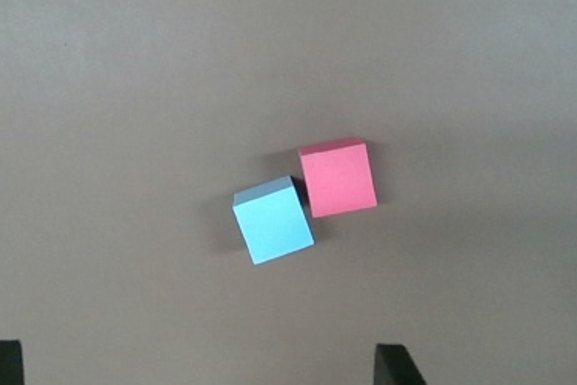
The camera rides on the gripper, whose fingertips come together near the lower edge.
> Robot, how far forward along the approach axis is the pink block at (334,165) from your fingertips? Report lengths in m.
Approx. 0.384 m.
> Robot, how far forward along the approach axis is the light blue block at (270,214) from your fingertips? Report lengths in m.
Approx. 0.387 m.
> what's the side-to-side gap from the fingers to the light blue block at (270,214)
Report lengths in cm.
Best guess: 4.1 cm right.
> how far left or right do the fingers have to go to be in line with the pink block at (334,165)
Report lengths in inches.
3.9 in right.
